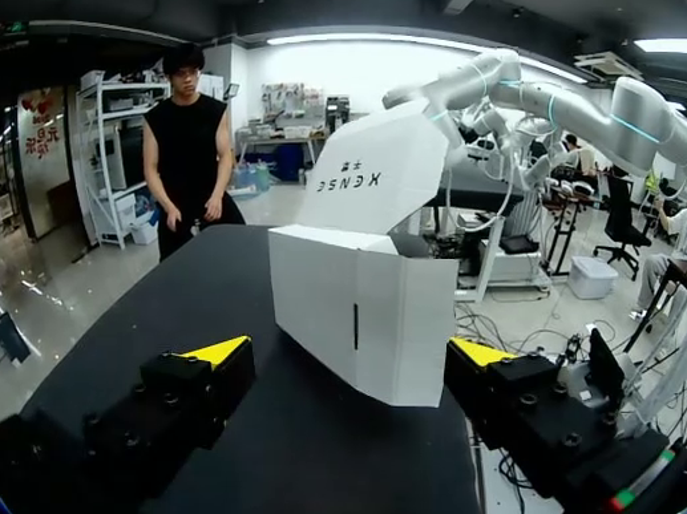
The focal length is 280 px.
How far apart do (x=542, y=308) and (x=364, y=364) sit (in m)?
1.899

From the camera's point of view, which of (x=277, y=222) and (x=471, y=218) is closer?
(x=471, y=218)

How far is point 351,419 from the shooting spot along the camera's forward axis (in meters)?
0.302

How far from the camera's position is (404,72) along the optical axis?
3879mm

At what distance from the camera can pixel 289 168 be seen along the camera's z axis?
435.8 centimetres

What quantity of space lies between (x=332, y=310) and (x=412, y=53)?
500.8cm

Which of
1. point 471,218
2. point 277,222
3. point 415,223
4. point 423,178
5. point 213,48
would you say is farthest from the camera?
point 213,48

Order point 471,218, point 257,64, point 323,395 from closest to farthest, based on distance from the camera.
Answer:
point 323,395 < point 471,218 < point 257,64

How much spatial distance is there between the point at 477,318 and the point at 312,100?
4.302 metres

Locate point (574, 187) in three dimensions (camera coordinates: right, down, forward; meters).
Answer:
(1.672, -0.474, 1.473)

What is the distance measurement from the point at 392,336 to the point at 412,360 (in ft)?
0.082

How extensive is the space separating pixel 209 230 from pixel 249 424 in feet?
2.201

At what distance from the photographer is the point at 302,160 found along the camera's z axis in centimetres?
431.5

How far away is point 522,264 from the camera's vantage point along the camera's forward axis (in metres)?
1.624

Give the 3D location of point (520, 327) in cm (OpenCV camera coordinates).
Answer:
(107.1, 44.6, 143.0)

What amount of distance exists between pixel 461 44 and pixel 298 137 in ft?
10.638

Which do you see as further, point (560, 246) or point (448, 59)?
point (448, 59)

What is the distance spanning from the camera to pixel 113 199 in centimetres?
208.1

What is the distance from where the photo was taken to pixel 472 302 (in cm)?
168.0

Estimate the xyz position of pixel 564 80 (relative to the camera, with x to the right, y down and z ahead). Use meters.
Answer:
(4.287, -3.364, 3.325)

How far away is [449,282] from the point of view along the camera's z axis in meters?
0.181

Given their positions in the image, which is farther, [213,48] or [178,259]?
[213,48]

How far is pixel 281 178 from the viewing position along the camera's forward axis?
4.444 meters
